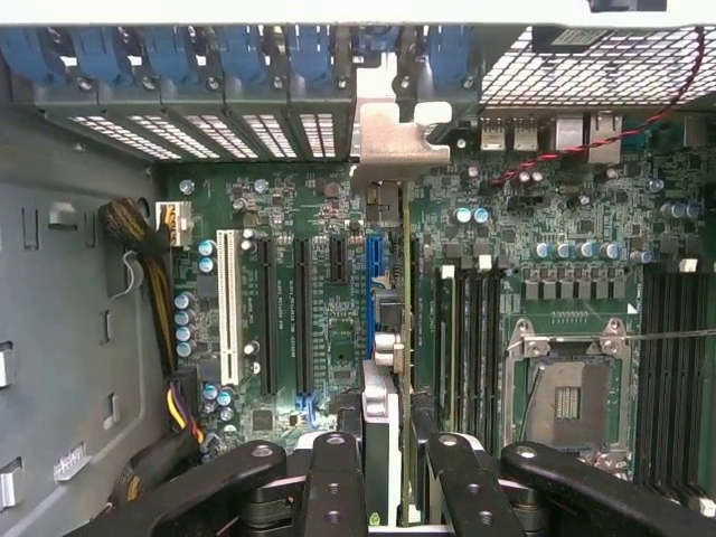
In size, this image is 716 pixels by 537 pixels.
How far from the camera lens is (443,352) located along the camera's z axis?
0.837 feet

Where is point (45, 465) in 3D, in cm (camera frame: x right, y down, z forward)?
(-11.0, 6.8, 15.4)

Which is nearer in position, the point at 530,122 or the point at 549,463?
the point at 549,463

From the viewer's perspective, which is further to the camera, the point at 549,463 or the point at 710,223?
the point at 710,223

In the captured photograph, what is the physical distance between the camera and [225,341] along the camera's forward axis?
0.788 feet

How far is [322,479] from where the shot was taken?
0.087 m

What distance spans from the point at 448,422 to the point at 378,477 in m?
0.145

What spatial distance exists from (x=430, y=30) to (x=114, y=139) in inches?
5.25

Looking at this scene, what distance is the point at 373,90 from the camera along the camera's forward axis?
14.3 centimetres

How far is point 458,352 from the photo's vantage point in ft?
0.838

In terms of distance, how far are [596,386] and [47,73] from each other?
0.297 m

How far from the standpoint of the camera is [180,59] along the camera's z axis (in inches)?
5.01

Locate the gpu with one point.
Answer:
[387,337]

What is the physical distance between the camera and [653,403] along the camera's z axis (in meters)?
0.265

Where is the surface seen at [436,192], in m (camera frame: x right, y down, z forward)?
(0.046, -0.046, 0.252)

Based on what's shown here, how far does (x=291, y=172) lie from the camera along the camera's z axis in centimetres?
24.9

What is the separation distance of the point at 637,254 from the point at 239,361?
0.236 meters

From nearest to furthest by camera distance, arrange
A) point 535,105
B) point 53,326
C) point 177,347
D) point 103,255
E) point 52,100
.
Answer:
1. point 52,100
2. point 53,326
3. point 103,255
4. point 535,105
5. point 177,347
